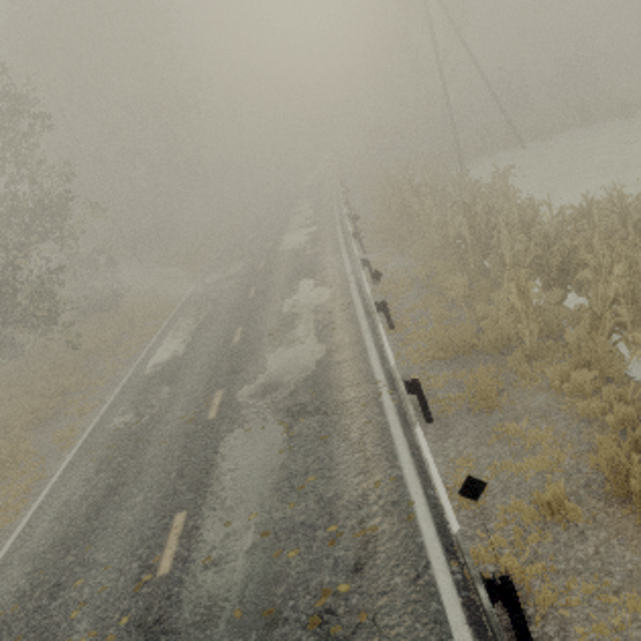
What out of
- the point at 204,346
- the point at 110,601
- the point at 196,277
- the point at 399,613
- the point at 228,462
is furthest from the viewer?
the point at 196,277

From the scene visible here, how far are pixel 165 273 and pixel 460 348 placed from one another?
1055 inches

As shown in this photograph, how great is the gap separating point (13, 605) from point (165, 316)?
17.7 m

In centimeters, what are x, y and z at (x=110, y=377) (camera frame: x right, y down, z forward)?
(-651, 190, 2155)

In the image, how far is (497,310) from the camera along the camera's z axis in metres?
13.9

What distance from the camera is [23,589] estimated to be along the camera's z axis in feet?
33.8

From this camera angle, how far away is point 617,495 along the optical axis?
720cm

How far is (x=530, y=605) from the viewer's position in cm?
627

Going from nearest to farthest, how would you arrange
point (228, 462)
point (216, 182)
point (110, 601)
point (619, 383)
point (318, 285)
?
point (110, 601), point (619, 383), point (228, 462), point (318, 285), point (216, 182)

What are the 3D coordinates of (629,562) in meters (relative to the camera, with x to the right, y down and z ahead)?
(3.21, 2.52, 6.28)

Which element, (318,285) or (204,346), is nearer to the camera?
(204,346)

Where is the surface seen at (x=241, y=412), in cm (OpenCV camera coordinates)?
(-157, 194, 1364)

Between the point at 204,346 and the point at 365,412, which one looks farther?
the point at 204,346

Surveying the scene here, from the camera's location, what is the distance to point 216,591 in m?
8.20

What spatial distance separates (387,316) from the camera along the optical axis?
50.3 ft

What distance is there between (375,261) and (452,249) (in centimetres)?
464

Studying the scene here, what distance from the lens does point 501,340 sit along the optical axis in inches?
477

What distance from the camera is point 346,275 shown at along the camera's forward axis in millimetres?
22097

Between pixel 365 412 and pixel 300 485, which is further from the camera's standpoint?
pixel 365 412

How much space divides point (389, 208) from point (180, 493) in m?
18.0
